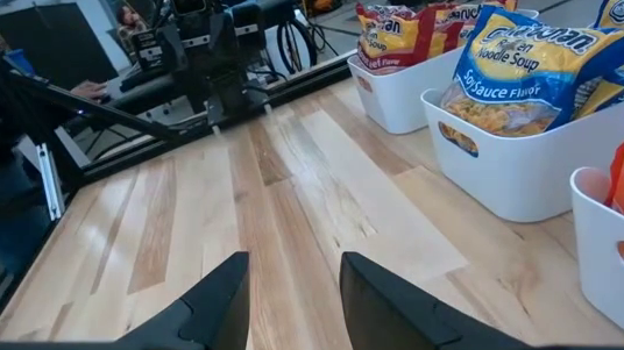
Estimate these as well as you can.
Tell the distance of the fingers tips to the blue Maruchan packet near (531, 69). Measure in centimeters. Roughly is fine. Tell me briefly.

About 25 centimetres straight-line.

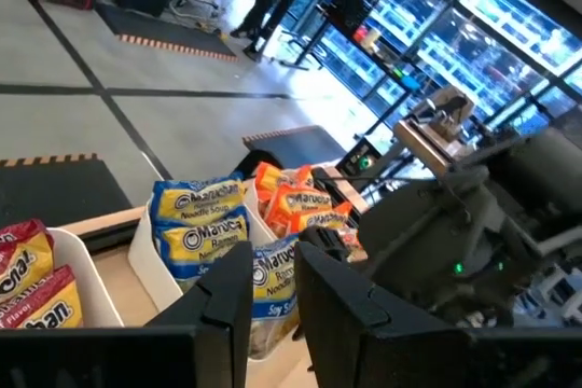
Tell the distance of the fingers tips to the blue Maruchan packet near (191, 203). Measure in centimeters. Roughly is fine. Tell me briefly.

About 27 centimetres straight-line.

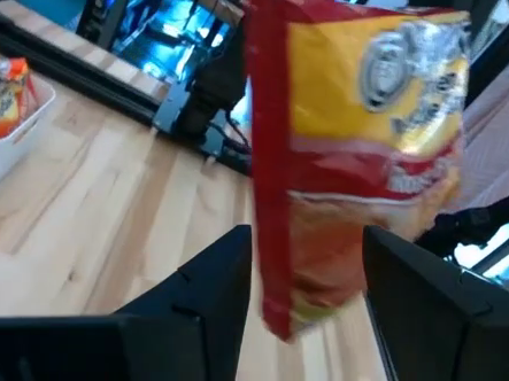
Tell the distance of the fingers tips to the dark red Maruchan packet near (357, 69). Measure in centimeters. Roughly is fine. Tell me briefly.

About 6 centimetres straight-line.

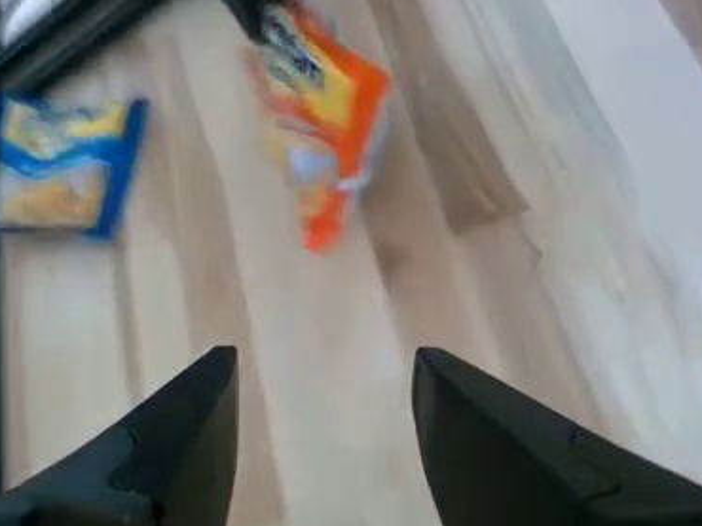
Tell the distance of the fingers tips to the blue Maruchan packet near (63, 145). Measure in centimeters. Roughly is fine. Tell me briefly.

About 41 centimetres straight-line.

